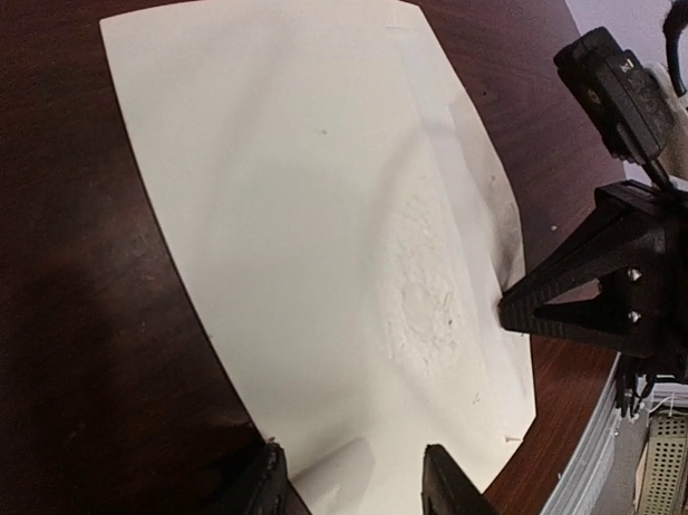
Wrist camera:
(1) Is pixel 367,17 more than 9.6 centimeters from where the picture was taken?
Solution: yep
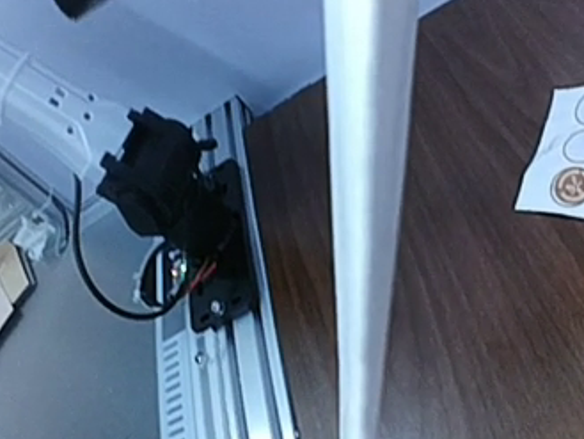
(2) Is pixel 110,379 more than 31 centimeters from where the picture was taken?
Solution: yep
